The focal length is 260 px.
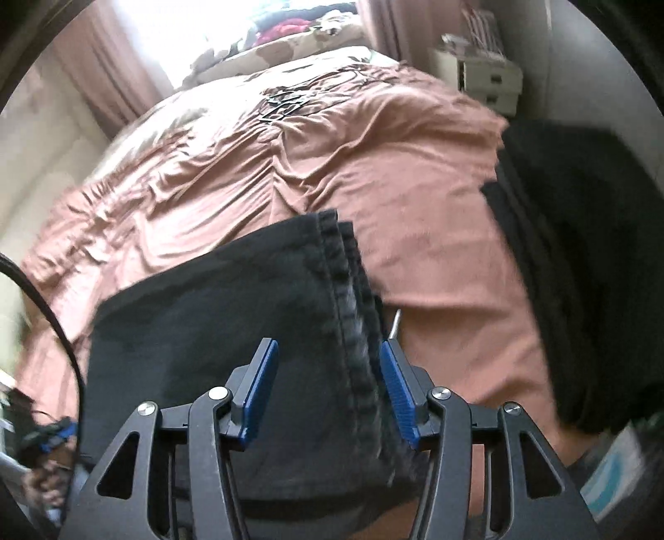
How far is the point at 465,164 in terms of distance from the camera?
1.078ft

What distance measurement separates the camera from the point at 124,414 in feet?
0.760

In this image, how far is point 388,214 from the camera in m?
0.314

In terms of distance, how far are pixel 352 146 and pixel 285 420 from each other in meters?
0.406

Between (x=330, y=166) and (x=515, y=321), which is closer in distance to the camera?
(x=515, y=321)

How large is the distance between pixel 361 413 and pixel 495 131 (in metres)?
0.502

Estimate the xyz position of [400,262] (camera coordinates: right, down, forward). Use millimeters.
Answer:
(76, -19, 279)

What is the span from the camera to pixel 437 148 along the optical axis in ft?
1.173

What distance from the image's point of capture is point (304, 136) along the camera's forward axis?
0.431 metres

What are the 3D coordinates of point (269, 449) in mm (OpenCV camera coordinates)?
(-55, 154, 200)

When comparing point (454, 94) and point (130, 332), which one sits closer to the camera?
point (130, 332)

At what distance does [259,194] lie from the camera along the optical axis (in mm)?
397

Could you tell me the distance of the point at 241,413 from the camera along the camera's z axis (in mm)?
71

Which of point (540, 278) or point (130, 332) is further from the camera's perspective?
point (130, 332)

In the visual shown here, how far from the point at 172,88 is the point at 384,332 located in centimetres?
167.0

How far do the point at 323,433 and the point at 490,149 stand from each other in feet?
1.516

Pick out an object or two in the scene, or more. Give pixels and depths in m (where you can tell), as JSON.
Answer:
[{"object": "pants", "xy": [233, 332], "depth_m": 0.261}, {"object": "cable", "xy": [53, 320]}]

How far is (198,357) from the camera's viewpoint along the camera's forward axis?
0.255 metres
